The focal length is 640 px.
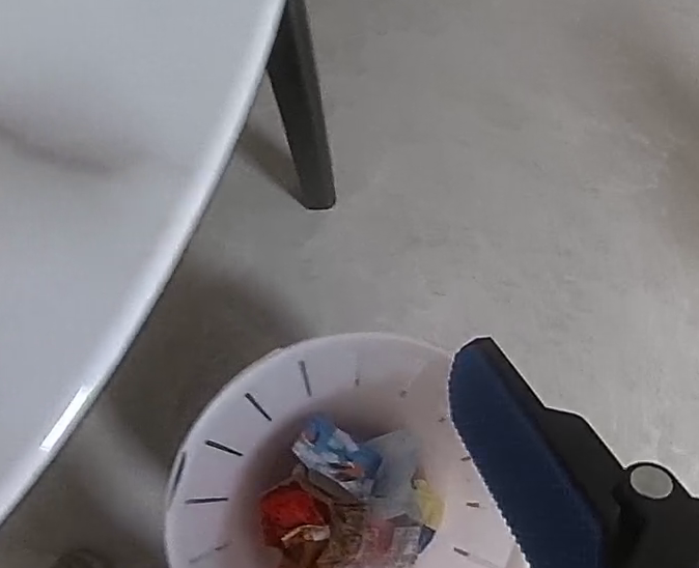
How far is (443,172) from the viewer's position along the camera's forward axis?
1.056m

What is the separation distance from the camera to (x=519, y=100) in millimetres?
1104

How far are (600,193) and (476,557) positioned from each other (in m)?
0.767

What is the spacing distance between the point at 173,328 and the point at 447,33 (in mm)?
733

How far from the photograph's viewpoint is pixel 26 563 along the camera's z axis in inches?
32.81

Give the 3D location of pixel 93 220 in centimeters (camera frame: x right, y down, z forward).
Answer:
(-9.4, -2.2, 22.0)

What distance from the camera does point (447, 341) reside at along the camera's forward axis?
0.976m

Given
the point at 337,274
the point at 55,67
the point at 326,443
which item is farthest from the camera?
the point at 337,274

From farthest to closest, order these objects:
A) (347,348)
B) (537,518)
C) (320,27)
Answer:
(320,27), (347,348), (537,518)

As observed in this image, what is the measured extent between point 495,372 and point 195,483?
1.271 feet

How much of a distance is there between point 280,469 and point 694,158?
3.170 feet

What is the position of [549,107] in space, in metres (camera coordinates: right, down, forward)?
(0.378, -0.303, 1.100)

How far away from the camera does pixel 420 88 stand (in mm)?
1103

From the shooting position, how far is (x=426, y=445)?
0.598 meters

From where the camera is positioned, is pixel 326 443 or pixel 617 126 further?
pixel 617 126

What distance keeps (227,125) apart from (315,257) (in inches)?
30.33

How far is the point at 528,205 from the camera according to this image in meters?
1.043

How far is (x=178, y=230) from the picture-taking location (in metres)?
0.222

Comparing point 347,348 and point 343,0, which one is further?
point 343,0

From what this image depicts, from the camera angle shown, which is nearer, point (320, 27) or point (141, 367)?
point (141, 367)

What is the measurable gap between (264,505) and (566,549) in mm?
538

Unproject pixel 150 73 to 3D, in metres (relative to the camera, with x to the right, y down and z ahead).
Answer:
(-0.080, -0.086, 0.239)

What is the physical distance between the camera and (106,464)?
0.892m
